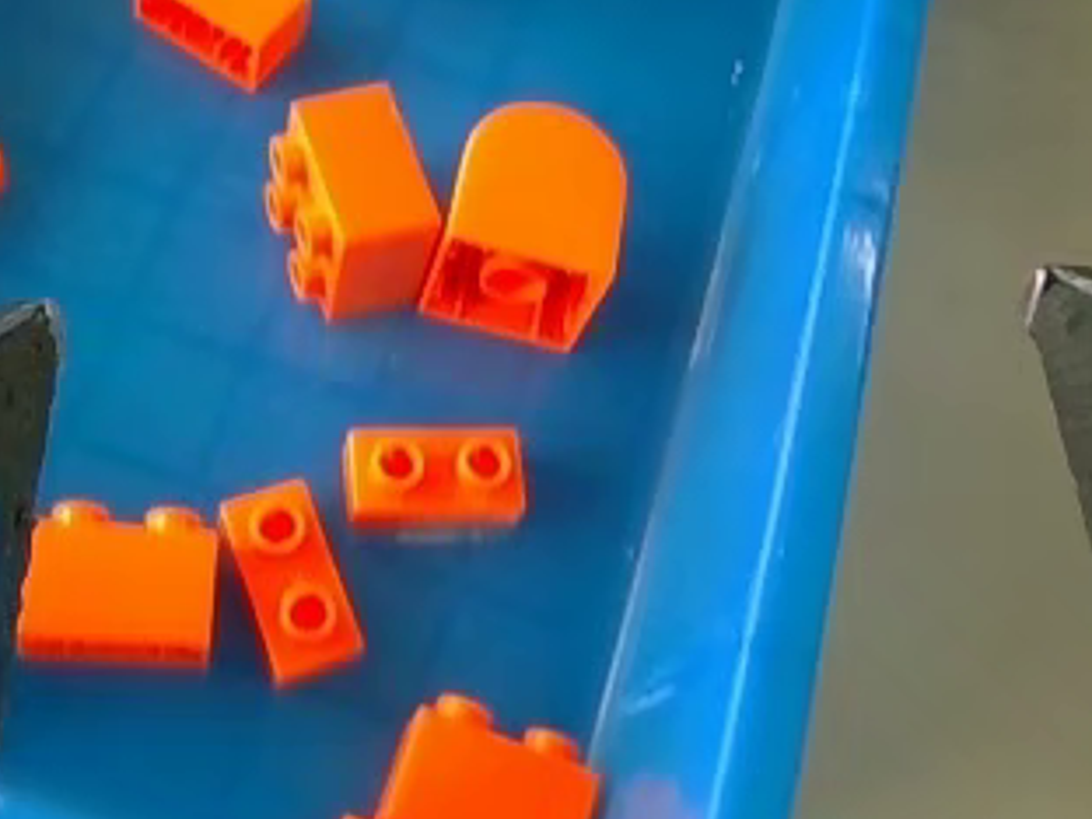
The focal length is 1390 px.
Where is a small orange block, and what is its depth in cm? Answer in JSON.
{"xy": [309, 635], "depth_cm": 21.0}
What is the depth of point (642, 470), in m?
0.245
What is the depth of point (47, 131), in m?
0.261
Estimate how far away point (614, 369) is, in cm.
25.5
